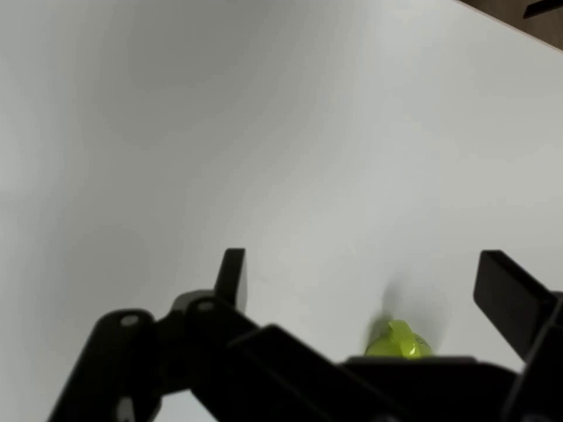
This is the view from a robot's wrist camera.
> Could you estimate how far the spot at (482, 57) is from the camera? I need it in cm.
43.2
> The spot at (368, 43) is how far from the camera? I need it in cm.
42.7
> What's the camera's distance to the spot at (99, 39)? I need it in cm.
42.1
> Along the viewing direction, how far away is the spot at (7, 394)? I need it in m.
0.521
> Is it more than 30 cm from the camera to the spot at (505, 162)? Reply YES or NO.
YES
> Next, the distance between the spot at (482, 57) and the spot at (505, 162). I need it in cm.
11.2
